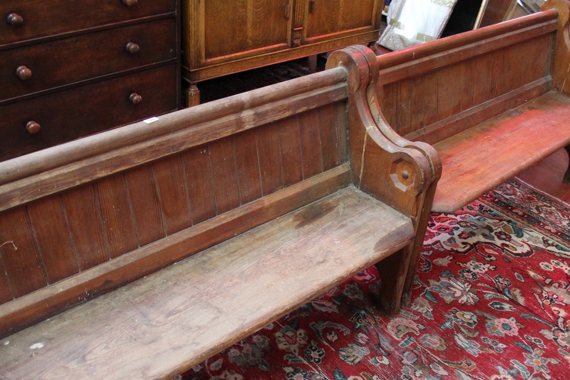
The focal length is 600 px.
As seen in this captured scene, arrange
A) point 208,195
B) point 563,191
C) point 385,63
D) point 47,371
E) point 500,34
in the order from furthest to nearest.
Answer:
1. point 563,191
2. point 500,34
3. point 385,63
4. point 208,195
5. point 47,371

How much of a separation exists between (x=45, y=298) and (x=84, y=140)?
1.58 ft

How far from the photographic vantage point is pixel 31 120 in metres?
3.22

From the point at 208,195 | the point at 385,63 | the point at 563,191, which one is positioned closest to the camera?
the point at 208,195

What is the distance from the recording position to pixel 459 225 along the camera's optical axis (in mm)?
3238

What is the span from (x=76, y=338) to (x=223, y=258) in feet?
1.85

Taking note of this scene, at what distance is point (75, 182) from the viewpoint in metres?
1.71

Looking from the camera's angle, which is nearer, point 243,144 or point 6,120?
point 243,144

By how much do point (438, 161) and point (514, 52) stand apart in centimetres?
142

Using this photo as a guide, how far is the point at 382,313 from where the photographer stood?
8.52 ft

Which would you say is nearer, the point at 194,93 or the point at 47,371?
the point at 47,371

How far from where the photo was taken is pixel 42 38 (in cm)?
306

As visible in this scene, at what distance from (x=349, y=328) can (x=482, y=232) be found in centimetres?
111

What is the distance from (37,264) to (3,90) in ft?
5.41

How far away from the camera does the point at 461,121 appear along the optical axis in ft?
10.2

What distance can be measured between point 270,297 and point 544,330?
1371 mm

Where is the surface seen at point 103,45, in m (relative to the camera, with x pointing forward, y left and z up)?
(3.33, 1.00, 0.79)

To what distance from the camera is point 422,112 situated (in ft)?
9.38

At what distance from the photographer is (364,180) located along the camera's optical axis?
8.14 ft

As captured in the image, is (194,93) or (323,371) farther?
(194,93)

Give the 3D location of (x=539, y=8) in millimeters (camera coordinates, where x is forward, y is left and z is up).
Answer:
(5010, -2114, 1508)

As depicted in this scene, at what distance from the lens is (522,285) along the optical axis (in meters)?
2.84

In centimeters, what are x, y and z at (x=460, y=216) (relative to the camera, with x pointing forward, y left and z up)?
(332, -98, -15)
